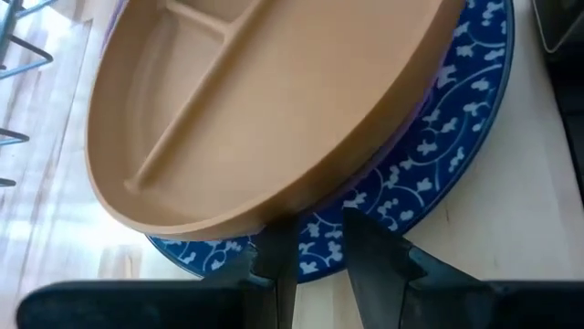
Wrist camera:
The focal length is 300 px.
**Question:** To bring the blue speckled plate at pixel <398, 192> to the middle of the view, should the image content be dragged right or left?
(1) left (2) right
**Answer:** 1

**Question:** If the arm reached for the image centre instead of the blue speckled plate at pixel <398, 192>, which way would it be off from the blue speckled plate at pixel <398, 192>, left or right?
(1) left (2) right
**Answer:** 1

